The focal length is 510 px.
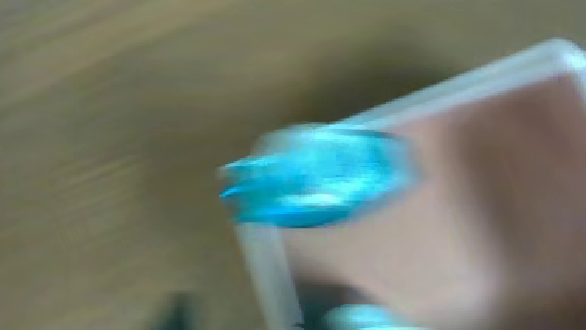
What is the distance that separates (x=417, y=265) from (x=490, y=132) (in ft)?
0.332

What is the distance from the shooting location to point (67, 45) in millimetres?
388

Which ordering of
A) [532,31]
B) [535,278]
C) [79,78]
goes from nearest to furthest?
[535,278], [532,31], [79,78]

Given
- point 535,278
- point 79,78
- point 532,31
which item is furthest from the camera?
point 79,78

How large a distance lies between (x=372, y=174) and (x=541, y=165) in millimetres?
158

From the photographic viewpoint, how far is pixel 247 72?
37.0 cm

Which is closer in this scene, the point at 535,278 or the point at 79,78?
the point at 535,278

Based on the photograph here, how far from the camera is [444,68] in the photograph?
1.176 ft

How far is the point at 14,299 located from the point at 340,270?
23.8 centimetres

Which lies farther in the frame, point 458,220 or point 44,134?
point 44,134

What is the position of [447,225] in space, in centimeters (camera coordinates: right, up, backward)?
(10.0, -3.9, -34.1)

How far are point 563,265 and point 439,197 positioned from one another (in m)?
0.084

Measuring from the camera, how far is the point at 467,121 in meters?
0.349

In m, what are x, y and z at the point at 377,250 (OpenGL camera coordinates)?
(0.055, -0.056, -0.342)

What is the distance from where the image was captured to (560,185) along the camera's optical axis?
1.106ft

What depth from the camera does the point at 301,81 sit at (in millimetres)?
365

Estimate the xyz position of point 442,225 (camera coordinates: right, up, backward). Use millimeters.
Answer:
(97, -39, -341)

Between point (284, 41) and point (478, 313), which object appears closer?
point (478, 313)

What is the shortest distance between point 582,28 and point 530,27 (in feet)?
0.107

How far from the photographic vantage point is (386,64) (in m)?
0.362

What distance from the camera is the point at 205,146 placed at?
364 millimetres

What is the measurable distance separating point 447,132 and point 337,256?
0.112 m

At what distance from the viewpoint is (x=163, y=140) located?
36.7 cm
